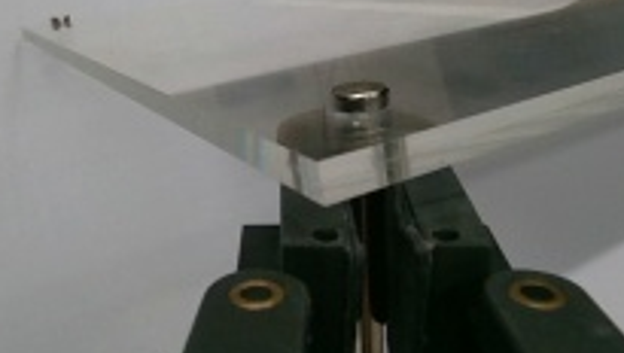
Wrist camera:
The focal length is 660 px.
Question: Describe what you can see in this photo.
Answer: A thick, clear plate with a pointed corner reaches across the view, and a small shiny metal cylinder stands near that corner. Dark gripper parts are at the bottom of the photo, with a thin metal rod between them. The background is a plain pale grey surface.

Question: Give the 3D distance separating the thin metal pin at (360, 98) and the surface at (7, 83). (Unit: centimetres) Just the number.
Answer: 19

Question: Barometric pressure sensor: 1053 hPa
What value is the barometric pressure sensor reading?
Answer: 1053 hPa

Question: Please report the distance between the lens and the thin metal pin at (360, 98). (Unit: centimetres) Just the number.
Answer: 10

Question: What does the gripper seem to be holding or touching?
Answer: It seems to be holding a thin metal rod between its jaws.

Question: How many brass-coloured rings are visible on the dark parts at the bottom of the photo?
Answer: Two

Question: Quick one: depth of the surface at (263, 235) (centimetres)? Just the number.
Answer: 9

